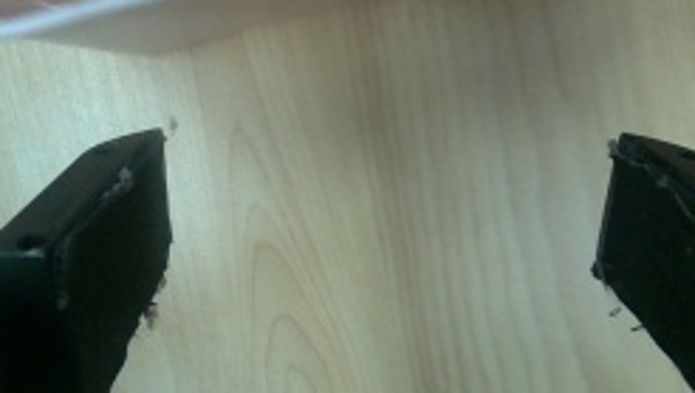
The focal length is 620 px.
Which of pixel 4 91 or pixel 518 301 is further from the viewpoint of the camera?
pixel 518 301

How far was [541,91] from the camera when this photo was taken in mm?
241

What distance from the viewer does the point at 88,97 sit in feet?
0.733

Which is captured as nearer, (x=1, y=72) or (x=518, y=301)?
(x=1, y=72)

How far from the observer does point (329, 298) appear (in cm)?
24.6

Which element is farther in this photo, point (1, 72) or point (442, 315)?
point (442, 315)

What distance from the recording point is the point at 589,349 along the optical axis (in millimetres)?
262

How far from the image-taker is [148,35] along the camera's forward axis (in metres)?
0.157

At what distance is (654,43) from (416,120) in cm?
10.0

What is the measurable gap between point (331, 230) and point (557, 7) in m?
0.123

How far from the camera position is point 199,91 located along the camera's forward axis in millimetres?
227

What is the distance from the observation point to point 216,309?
24.2 centimetres

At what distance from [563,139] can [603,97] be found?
2.3cm

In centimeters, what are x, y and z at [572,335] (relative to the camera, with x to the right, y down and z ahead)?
(9.2, 5.6, 26.0)

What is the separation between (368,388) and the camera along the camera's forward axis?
10.02 inches

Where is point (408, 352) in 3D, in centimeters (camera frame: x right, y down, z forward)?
(2.4, 6.2, 25.4)

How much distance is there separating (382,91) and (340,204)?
0.047 m

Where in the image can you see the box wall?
(151, 18)
